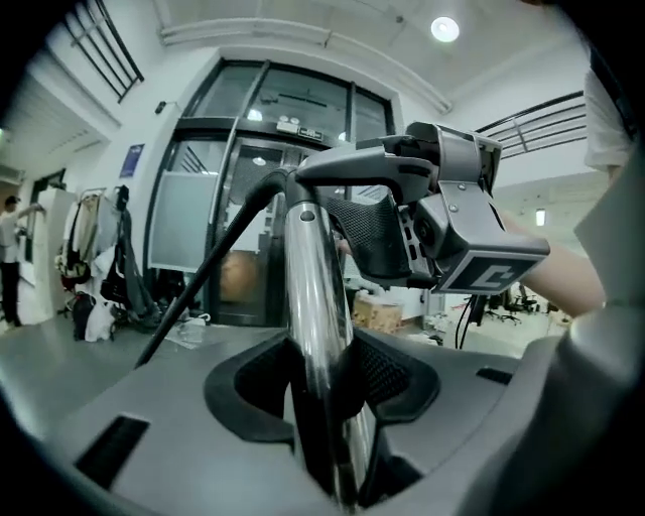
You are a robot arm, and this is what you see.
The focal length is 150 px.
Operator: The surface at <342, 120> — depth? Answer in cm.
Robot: 219.5cm
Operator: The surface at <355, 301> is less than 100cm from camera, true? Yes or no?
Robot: No
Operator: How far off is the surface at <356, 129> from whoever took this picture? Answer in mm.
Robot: 2287mm
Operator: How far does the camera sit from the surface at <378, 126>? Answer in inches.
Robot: 96.6in
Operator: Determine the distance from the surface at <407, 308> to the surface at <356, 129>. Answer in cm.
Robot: 322.9cm
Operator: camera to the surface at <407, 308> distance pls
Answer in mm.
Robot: 2148mm
